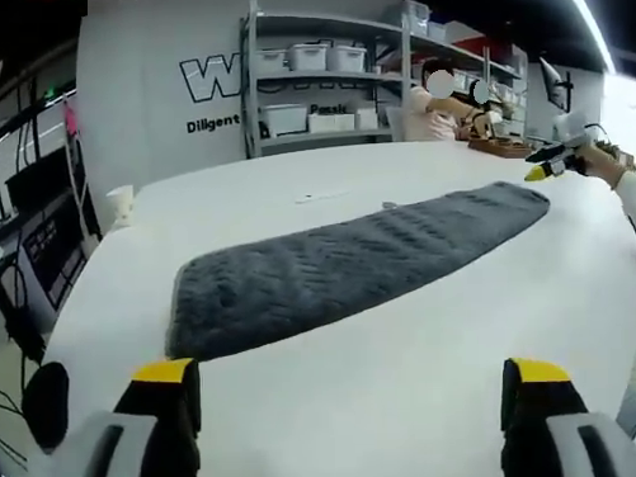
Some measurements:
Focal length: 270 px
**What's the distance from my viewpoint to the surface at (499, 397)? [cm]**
13.9

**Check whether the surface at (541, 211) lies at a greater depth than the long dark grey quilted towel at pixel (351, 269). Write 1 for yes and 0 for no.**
1

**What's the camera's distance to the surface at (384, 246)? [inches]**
13.2

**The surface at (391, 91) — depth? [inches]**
113.9

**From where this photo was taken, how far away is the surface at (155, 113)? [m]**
2.006

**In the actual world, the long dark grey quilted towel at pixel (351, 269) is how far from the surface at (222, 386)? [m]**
0.182

